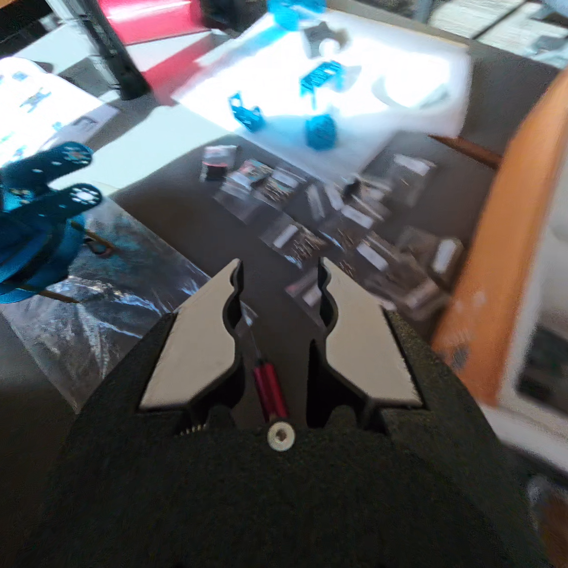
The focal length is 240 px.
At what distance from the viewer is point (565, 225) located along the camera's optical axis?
0.158 meters

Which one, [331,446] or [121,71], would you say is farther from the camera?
[121,71]

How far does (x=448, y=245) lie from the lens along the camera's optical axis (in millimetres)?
222

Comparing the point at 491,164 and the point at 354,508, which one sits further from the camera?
the point at 491,164

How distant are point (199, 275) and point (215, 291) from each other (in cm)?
16.4

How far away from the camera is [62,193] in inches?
7.39

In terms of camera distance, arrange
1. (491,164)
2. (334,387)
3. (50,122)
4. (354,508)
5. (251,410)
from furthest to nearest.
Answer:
(50,122) > (491,164) > (251,410) > (334,387) > (354,508)

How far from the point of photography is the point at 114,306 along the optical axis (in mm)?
255

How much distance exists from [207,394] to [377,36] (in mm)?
500

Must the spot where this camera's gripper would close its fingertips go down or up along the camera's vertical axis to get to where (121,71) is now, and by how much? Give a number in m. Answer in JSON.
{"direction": "up", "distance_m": 0.297}

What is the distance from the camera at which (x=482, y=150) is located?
26.2cm

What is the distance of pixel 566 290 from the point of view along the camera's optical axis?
0.519 ft

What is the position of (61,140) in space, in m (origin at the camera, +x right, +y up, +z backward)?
(-0.340, 0.219, -0.365)

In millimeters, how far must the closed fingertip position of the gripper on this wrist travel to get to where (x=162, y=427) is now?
111

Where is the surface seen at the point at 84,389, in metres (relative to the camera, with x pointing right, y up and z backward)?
(-0.190, -0.101, -0.228)

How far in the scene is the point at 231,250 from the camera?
0.260 metres

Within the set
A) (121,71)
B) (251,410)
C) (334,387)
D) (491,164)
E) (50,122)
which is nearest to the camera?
(334,387)

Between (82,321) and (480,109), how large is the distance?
511 millimetres

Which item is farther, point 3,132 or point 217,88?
point 3,132

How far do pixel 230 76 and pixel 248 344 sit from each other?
398 millimetres

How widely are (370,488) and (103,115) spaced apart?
53.6cm

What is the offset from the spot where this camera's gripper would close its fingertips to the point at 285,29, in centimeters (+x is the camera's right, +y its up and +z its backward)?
(0.2, 39.2, -22.9)

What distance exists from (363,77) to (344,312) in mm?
351

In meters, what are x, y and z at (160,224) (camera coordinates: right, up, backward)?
(-0.147, 0.071, -0.285)

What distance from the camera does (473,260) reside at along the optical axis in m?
0.200

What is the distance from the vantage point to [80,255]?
0.932 ft

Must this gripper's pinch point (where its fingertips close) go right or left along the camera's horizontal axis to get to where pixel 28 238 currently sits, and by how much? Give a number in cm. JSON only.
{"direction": "left", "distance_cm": 21.7}
